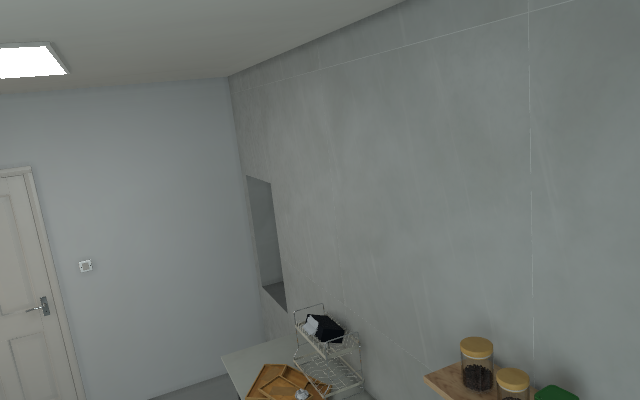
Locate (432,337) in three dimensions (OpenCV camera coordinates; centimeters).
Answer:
(42.0, 51.4, 172.0)

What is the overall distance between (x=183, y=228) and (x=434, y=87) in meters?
2.819

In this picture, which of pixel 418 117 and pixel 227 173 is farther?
pixel 227 173

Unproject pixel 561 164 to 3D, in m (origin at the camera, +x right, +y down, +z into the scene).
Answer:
(0.570, -0.084, 1.088)

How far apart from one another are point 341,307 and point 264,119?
136.0 centimetres

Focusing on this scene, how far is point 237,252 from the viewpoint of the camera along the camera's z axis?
13.114 ft

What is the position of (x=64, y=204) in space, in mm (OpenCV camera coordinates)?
(-1883, 33, 3395)

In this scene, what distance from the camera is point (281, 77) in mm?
2649

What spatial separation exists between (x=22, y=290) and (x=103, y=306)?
1.847ft

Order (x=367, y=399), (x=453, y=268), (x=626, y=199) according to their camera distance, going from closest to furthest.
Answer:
(x=626, y=199) < (x=453, y=268) < (x=367, y=399)

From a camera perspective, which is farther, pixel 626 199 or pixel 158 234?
pixel 158 234

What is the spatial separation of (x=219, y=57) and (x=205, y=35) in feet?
2.402

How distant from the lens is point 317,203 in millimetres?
2502

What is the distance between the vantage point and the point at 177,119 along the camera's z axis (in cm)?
363.8

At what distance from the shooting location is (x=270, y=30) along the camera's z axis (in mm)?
1792

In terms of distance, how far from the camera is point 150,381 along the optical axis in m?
3.843

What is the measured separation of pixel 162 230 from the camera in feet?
12.173

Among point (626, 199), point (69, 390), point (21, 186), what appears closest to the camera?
point (626, 199)

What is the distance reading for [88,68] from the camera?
230.9 cm

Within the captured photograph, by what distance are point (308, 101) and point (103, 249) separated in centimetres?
218.7

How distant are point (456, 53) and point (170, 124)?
2.779 meters

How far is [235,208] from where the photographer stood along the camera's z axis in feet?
12.908

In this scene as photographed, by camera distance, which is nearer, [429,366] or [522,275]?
[522,275]
